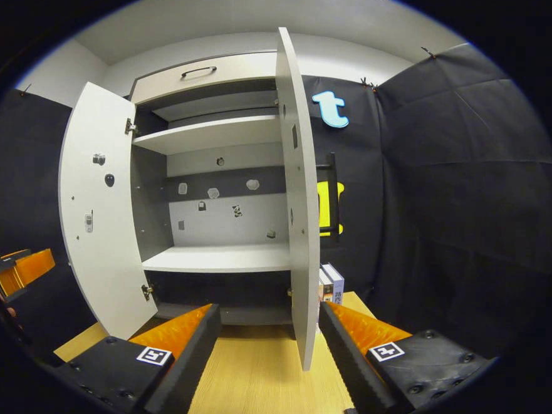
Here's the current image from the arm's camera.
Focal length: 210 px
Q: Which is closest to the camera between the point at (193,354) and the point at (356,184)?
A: The point at (193,354)
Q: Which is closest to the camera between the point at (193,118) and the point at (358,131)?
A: The point at (193,118)
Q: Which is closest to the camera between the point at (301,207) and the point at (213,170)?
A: The point at (301,207)
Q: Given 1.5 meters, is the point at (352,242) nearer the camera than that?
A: Yes
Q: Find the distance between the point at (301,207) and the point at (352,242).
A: Approx. 0.675 meters
